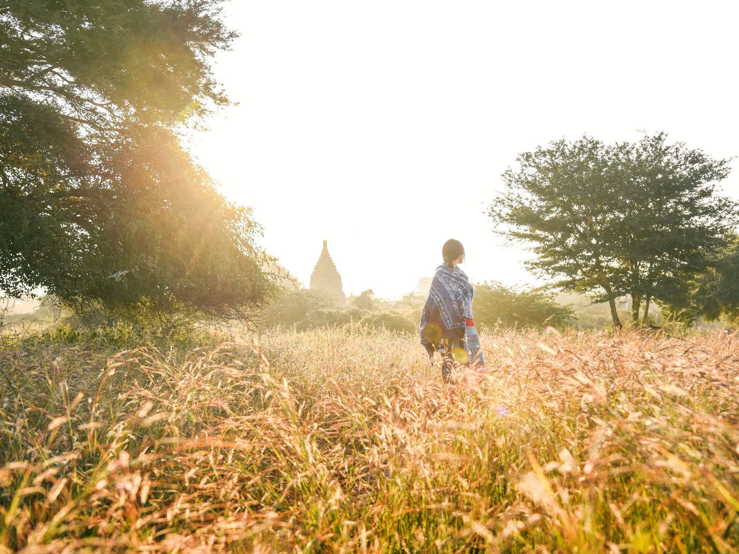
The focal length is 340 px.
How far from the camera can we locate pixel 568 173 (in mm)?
14571

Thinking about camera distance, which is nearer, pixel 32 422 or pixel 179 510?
pixel 179 510

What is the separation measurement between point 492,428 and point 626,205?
15.7 m

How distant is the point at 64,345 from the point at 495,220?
16.2 m

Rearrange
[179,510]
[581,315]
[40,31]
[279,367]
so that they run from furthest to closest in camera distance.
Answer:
[581,315], [40,31], [279,367], [179,510]

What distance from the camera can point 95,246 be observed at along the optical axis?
5.86 m

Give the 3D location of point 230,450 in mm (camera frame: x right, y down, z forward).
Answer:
(-901, 1120, 2167)

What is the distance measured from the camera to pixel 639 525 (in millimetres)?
1160

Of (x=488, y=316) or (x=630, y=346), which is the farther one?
(x=488, y=316)

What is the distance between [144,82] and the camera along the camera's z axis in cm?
695

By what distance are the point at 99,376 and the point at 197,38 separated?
27.0 feet

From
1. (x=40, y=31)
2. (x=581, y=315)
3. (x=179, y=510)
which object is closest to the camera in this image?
(x=179, y=510)

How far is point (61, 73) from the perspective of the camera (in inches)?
268

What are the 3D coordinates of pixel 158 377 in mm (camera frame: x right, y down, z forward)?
(-2663, 1269, 4226)

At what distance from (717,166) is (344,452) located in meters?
18.8

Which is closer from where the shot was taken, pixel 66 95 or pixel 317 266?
pixel 66 95

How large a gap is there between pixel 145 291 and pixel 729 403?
25.3ft

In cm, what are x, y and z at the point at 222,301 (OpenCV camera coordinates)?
(-341, 58, 779)

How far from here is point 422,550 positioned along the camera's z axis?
157 centimetres

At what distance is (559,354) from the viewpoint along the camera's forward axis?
8.43 ft

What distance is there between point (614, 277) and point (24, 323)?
18713 mm

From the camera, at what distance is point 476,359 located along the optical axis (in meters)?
3.90

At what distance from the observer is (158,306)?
724 centimetres
